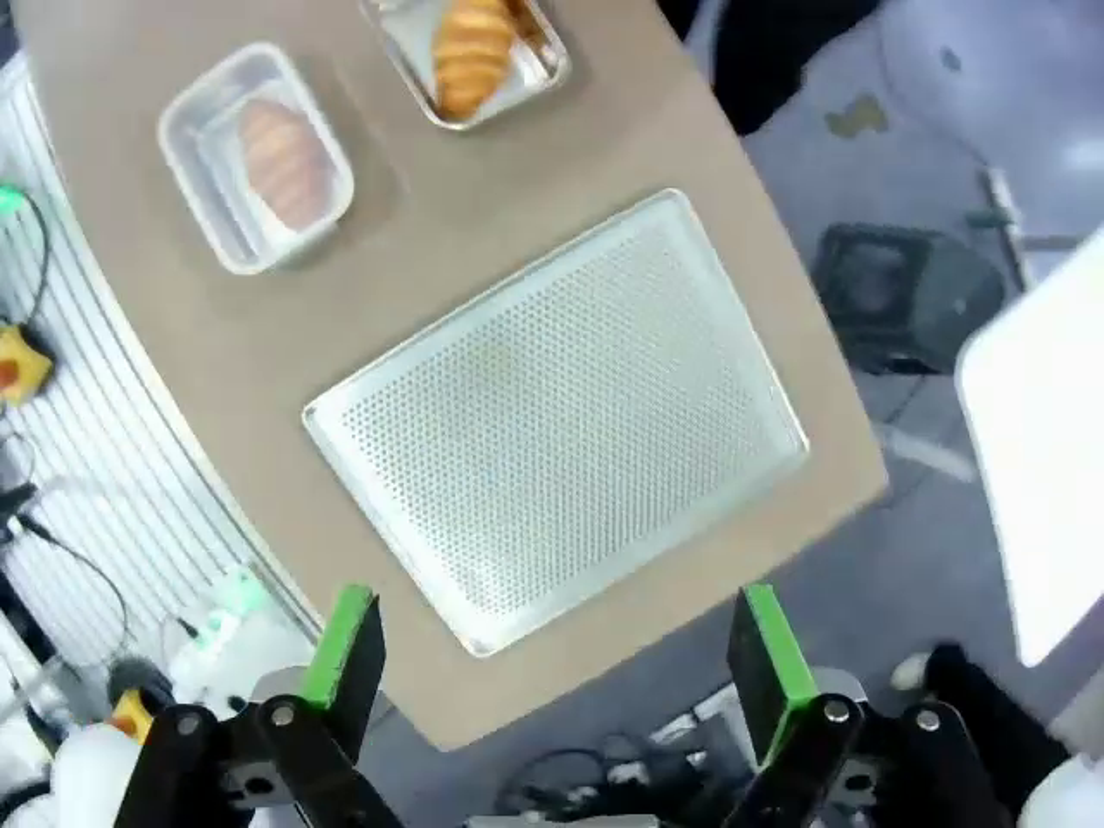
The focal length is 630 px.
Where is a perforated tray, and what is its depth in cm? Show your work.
Location: (595, 409)
Edges: (383, 538), (748, 318)
Span in the image = √((748 - 383)² + (538 - 318)²) = 426 px
Actual span ≈ 41.1 cm
Distance from the camera = focal length · actual span / span in the image = 630 · 41.1 / 426 = 60.8 cm
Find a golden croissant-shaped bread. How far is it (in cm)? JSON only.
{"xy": [473, 42], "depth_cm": 45.9}
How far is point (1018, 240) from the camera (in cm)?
153.0
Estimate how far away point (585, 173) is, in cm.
53.8
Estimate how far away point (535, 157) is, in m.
0.53
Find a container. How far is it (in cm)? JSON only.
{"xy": [250, 240], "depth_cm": 50.8}
